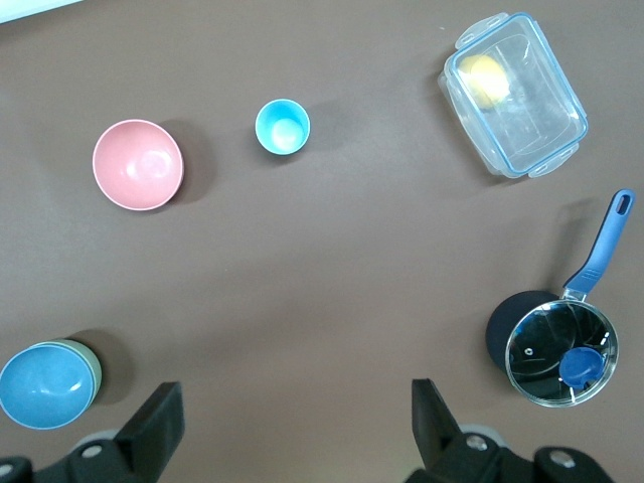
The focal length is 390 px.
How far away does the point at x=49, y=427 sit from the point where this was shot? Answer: 24.2 in
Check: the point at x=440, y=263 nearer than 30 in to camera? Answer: yes
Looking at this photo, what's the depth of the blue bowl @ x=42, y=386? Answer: 24.9 in
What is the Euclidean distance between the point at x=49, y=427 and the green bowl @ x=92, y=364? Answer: 4.4 in
